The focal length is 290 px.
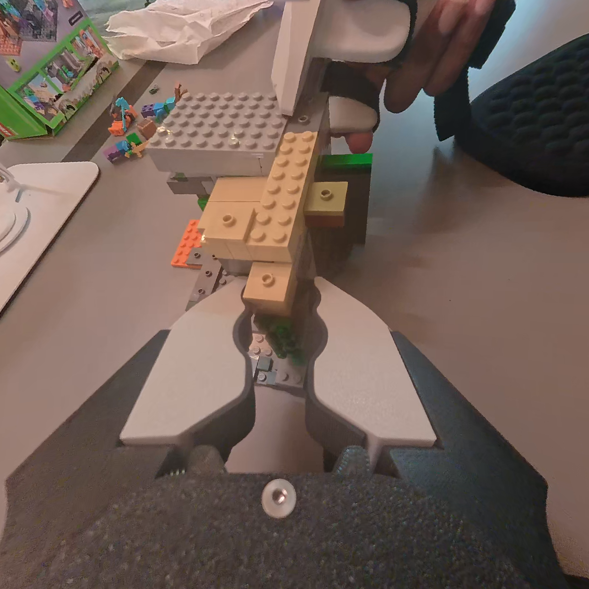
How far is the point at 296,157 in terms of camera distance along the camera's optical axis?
12.1 cm

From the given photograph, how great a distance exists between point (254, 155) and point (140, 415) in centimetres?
10.8

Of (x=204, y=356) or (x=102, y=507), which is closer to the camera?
(x=102, y=507)

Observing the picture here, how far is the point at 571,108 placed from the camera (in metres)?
0.22

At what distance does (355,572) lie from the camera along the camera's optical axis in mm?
41

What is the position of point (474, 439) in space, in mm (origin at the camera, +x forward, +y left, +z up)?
(64, -39, -32)

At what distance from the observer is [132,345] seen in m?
0.20

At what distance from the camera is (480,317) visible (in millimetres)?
175

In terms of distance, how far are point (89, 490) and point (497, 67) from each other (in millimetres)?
418

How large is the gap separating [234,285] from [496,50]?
37.9 centimetres

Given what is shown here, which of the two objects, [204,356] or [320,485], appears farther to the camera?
[204,356]

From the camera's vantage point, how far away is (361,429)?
0.211 ft

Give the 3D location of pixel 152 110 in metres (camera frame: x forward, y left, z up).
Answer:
(0.343, 0.173, 0.221)

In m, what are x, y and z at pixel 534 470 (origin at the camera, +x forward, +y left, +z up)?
(0.135, -0.110, -0.082)

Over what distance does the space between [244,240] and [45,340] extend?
0.22 meters

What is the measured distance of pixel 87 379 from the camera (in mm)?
196

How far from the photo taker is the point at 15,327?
0.23 meters

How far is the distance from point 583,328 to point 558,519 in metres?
0.10

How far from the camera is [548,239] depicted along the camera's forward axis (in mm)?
193

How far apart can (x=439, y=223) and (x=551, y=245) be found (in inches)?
2.61
